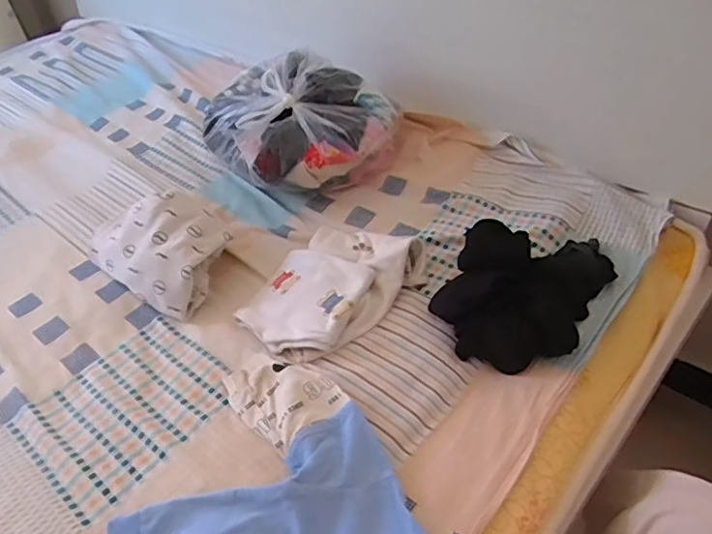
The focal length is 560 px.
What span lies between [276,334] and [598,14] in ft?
1.88

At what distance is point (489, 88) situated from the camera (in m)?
1.01

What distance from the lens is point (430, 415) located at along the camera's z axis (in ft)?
1.93

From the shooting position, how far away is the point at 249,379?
24.22 inches

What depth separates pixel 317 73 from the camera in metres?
0.83

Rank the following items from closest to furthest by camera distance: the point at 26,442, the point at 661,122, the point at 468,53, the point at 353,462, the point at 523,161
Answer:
the point at 353,462 < the point at 26,442 < the point at 661,122 < the point at 523,161 < the point at 468,53

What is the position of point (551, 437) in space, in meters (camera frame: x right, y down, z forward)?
(0.193, 0.168, 0.550)

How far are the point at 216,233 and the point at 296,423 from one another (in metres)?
0.30

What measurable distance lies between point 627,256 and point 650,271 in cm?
3.2

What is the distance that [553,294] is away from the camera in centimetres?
64.9

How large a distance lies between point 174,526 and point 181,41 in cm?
123.3

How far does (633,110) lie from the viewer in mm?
782

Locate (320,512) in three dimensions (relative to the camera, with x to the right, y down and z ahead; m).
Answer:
(-0.032, 0.225, 0.512)

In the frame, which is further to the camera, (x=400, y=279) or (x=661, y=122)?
(x=661, y=122)

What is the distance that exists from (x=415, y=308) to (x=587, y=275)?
214mm

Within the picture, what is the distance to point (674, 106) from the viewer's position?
0.73 metres

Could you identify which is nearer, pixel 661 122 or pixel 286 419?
pixel 286 419

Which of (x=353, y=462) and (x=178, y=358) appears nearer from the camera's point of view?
(x=353, y=462)

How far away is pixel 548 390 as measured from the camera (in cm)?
59.3

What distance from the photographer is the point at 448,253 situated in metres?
0.74

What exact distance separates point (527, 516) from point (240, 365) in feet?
1.12

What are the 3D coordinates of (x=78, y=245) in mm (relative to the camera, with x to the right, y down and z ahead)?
(-420, -33, 846)

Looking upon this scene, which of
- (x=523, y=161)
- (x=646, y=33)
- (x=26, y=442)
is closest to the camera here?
(x=26, y=442)
